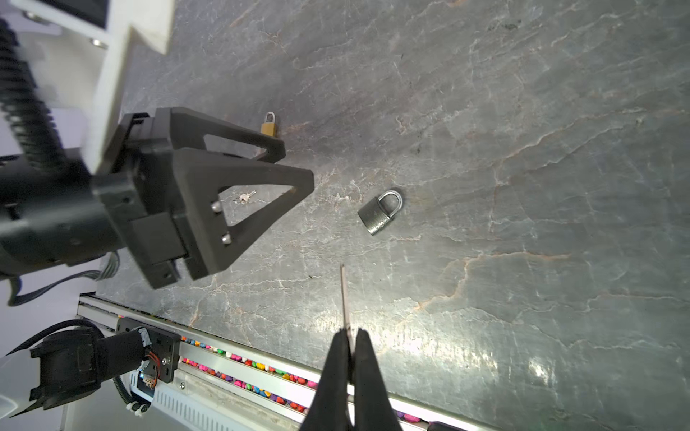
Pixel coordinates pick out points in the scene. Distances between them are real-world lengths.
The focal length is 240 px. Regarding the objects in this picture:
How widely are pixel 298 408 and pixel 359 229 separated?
231 millimetres

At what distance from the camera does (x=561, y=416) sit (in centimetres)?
19.4

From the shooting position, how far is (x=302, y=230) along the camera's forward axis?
0.33m

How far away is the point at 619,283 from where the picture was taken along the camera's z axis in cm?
18.8

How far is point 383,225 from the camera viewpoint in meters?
0.27

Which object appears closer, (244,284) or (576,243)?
(576,243)

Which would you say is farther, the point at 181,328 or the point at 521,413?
the point at 181,328

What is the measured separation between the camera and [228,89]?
433mm

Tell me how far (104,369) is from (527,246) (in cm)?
59.0

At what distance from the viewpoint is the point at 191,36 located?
51.1cm

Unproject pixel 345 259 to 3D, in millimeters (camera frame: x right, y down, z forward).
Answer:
(-4, 59, 293)

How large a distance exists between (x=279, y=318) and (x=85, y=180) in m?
0.26

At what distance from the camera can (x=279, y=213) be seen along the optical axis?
16.4cm

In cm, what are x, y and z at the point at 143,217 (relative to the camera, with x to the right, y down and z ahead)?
(-9.7, 0.4, 11.4)

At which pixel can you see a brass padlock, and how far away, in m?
(270, 125), 0.363 m

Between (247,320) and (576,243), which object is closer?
(576,243)

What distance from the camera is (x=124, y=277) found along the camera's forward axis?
0.52 meters

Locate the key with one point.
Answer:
(344, 295)

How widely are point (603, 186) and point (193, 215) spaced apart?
11.73 inches
